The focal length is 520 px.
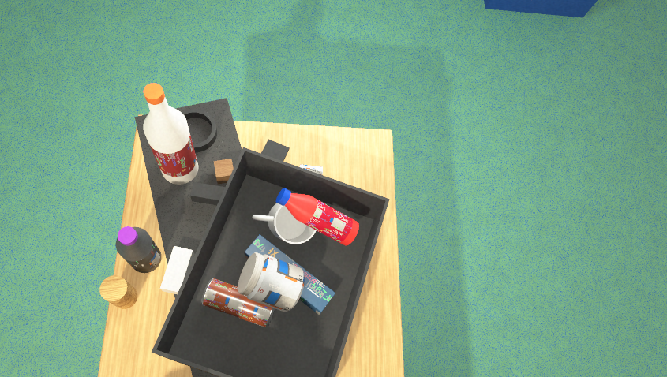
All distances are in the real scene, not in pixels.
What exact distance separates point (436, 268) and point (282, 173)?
100.8 cm

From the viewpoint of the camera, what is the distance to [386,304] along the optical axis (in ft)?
3.460

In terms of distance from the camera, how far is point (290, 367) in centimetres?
98.4

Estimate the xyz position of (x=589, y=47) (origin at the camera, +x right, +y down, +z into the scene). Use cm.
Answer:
(115.3, -63.5, 235.9)

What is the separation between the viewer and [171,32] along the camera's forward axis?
2.102 m

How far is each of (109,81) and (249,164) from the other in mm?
1201

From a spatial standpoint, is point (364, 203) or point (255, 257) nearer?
point (255, 257)

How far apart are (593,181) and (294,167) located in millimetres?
1567

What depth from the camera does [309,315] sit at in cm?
102.4

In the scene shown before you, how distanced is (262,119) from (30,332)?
1052 millimetres

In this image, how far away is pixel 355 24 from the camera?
223.5cm

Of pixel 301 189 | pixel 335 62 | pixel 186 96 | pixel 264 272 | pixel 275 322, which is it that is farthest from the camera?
pixel 335 62

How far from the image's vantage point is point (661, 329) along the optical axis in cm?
190.7

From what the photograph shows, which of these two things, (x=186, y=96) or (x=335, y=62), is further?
(x=335, y=62)

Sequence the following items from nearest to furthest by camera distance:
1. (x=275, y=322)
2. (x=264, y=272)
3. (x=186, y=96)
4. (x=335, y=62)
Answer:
(x=264, y=272), (x=275, y=322), (x=186, y=96), (x=335, y=62)

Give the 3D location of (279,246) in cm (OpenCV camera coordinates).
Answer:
(-11.1, 11.8, 106.7)

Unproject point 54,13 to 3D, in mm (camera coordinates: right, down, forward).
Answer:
(-1099, -689, 2064)

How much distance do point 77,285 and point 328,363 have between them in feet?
3.564

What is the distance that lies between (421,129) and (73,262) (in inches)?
53.12

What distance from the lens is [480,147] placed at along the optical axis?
2091 millimetres

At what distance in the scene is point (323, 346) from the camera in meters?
1.006

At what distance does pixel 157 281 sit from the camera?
101.3 cm

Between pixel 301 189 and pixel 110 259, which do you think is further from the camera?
pixel 110 259
